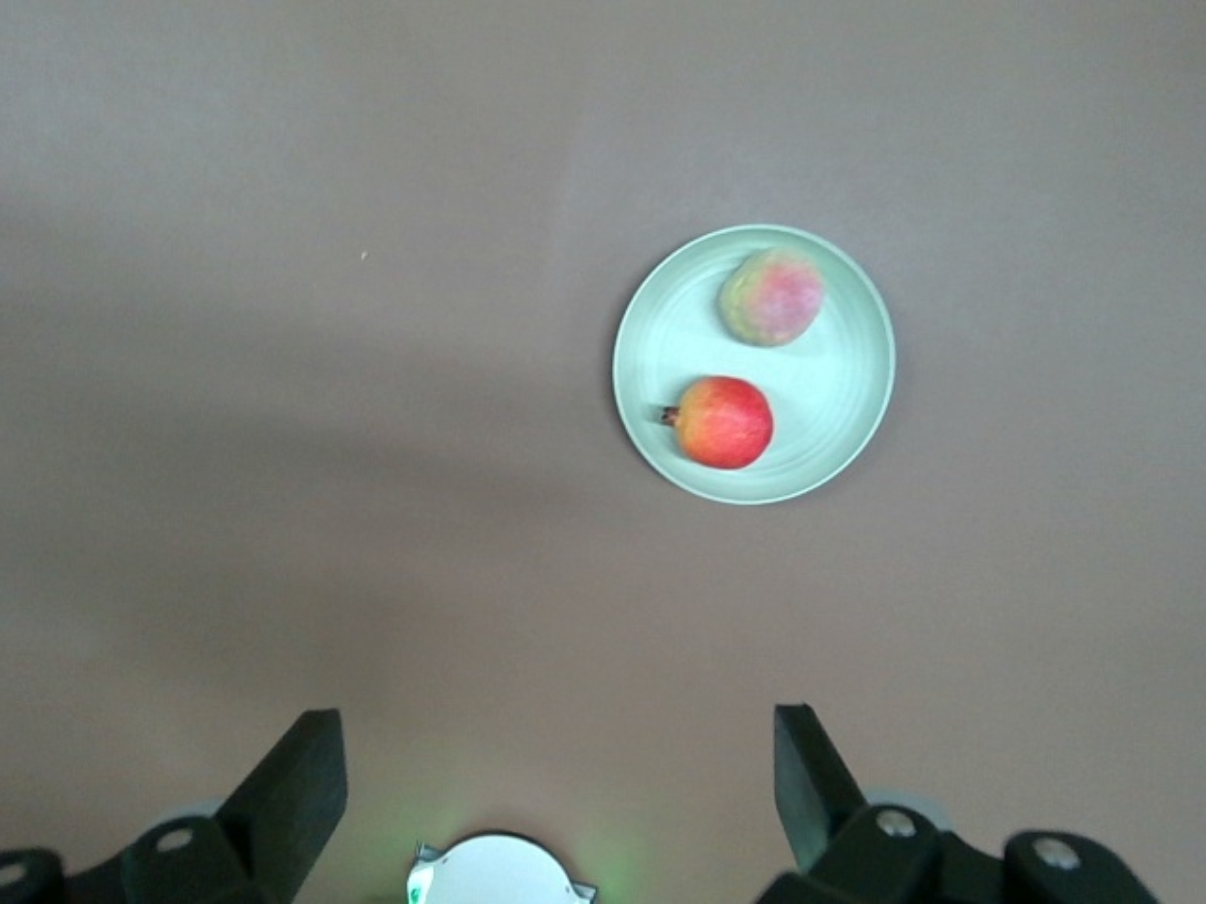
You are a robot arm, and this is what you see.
**Compared with the green plate at (826, 381), is the fruit at (722, 422) the object that calls for a wider grip from the robot hand?**
no

**To bring the green plate at (826, 381) to the middle of the view, should the image content be dragged right or left?**
left

**If a gripper carried one of them right in front of its camera, which would leave less of the scene visible, the fruit at (722, 422) or the green plate at (826, 381)?**
the green plate

